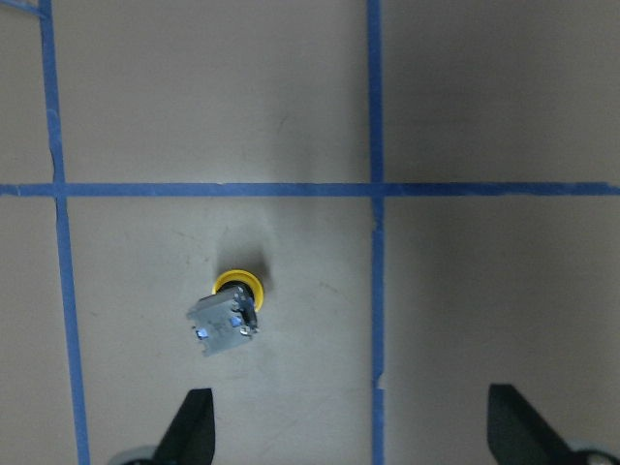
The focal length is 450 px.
Could you estimate how far the spot at pixel <40, 251> is from the camera in cm? Number only.

34.6

Could you estimate how far the spot at pixel <22, 306> is from the camera in cm? Number only.

35.2

Could you estimate how far the spot at pixel <77, 449> is from the camera in cm? Number only.

36.9

Could you estimate how far the spot at pixel <413, 378> is from the camera in cm? Number only.

36.2

Could you estimate how far the spot at pixel <213, 305> is from the camera in cm? Number only.

27.8

